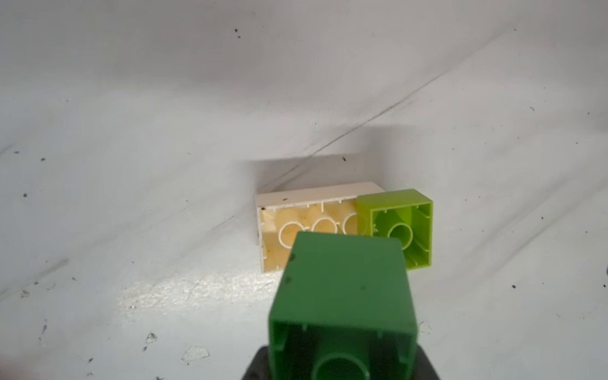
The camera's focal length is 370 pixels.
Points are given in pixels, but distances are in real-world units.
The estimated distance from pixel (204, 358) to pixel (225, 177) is 0.095 m.
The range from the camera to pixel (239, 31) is 0.172 m.
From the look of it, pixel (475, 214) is 0.223 m from the camera.
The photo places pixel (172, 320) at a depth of 0.205 m.
